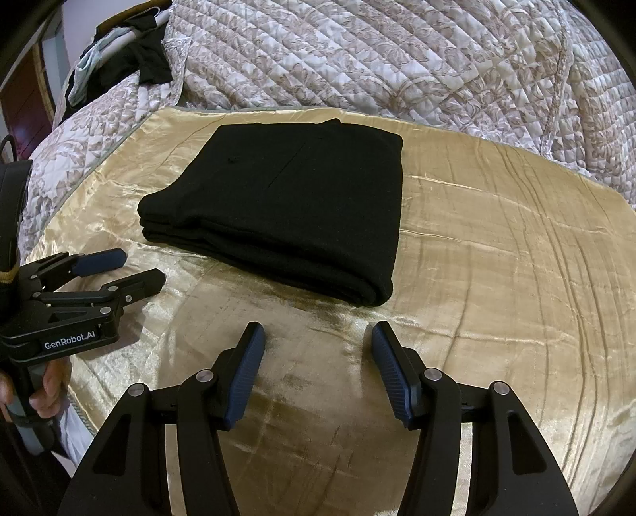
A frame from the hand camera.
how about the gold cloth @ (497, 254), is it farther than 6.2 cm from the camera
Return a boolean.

True

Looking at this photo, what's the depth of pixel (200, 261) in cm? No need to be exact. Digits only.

16

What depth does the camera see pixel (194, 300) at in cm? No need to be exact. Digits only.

14

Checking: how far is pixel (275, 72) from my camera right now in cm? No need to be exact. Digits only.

34

